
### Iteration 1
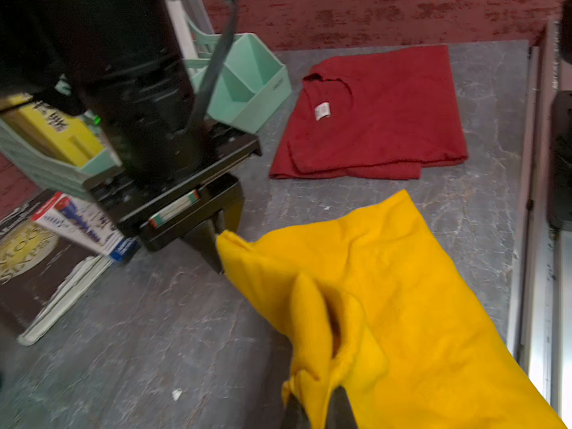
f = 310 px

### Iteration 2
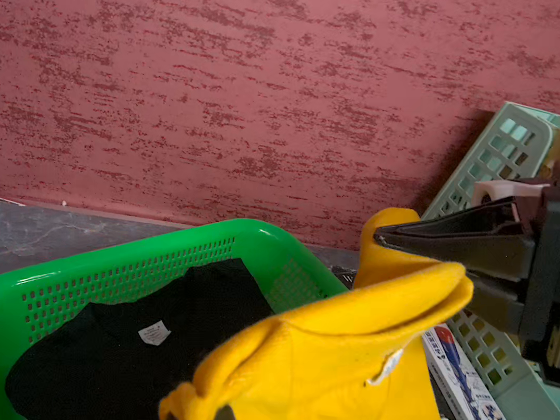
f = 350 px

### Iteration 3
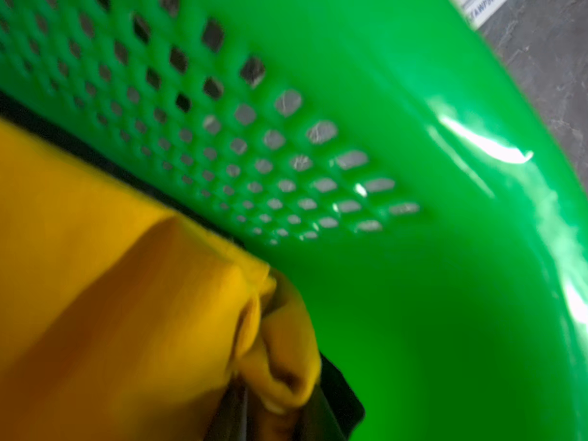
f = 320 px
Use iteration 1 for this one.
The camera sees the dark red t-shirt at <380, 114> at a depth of 40.4 cm.

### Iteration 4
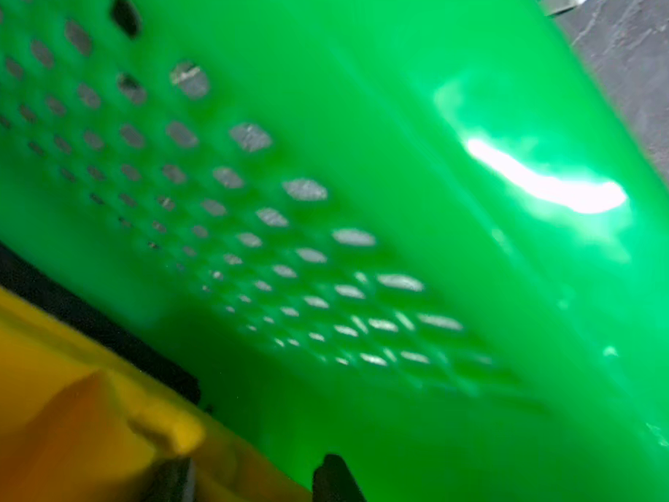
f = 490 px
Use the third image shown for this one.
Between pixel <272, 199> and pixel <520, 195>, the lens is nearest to pixel <520, 195>.
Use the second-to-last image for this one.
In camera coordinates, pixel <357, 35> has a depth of 5.0 cm.
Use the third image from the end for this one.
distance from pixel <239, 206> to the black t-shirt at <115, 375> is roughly 34.0 cm
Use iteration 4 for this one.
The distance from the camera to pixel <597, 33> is 19.4 cm.
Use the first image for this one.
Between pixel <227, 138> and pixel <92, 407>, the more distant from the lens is pixel <92, 407>.
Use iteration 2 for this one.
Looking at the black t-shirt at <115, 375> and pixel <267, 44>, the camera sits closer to the black t-shirt at <115, 375>.
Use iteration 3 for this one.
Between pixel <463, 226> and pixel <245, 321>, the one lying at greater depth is pixel <245, 321>.
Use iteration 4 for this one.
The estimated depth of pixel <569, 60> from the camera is 4.6 cm.
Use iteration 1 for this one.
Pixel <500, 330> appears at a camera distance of 21.3 cm.
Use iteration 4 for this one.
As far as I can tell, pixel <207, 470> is 8.9 cm from the camera.
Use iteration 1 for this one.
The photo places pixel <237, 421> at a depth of 23.0 cm.
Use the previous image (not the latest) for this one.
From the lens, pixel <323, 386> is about 10.3 cm away.
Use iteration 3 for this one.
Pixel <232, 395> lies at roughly 8.7 cm from the camera.
